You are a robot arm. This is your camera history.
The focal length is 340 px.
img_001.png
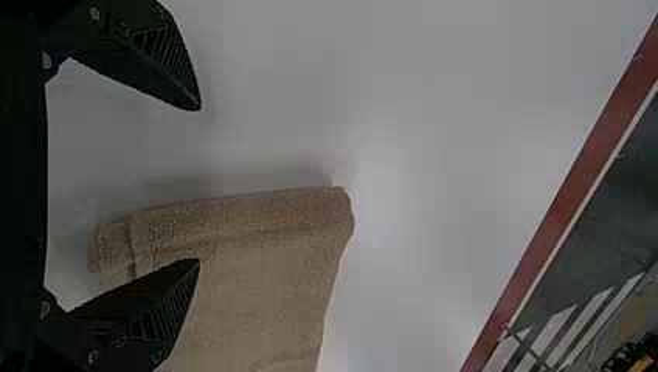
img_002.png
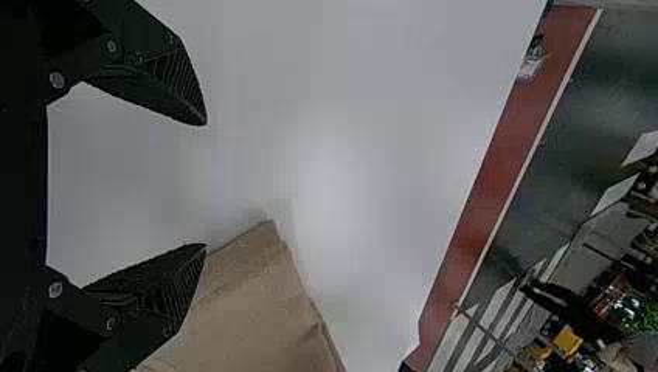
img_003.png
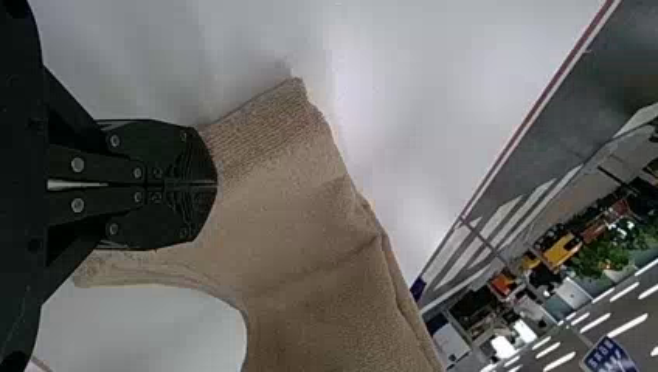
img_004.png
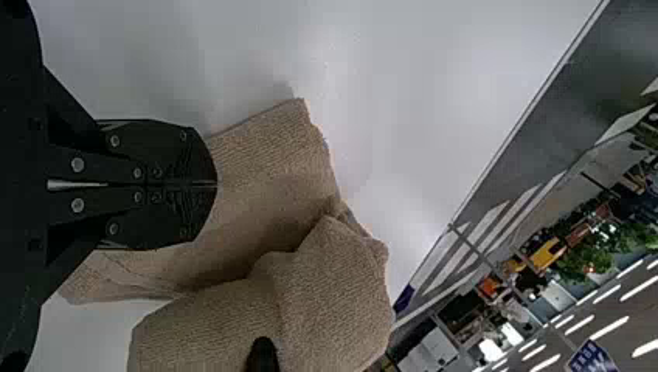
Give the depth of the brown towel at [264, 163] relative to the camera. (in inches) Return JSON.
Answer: {"result_in": 9.1}
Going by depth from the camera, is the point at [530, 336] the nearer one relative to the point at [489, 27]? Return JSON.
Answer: {"result": false}
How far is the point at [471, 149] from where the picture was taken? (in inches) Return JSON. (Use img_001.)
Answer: {"result_in": 13.8}
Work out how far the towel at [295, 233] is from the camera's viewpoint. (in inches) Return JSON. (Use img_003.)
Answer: {"result_in": 11.0}
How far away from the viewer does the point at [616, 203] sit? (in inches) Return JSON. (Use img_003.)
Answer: {"result_in": 313.1}
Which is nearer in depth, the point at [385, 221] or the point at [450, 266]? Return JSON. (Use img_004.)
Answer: {"result": "point at [385, 221]"}
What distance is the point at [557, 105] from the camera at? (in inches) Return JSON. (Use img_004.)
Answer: {"result_in": 127.6}
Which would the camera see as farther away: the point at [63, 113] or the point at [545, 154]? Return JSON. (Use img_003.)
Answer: {"result": "point at [545, 154]"}
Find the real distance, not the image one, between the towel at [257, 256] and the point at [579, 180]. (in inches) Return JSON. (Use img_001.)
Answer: {"result_in": 120.7}
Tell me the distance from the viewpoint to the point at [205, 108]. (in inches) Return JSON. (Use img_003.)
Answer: {"result_in": 7.8}
